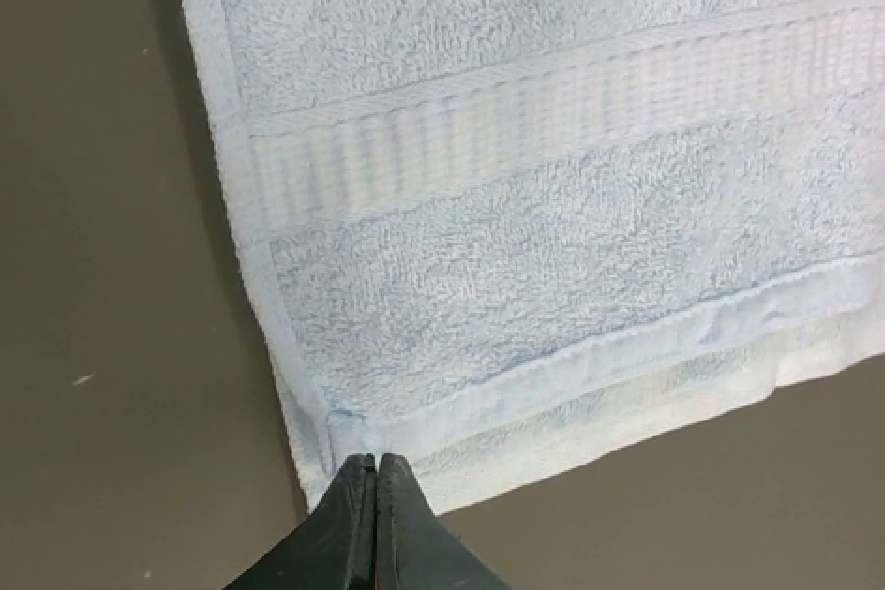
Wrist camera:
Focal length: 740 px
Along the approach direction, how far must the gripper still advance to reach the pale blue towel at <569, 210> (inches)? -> About 2.5 inches.
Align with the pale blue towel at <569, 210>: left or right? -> Right.
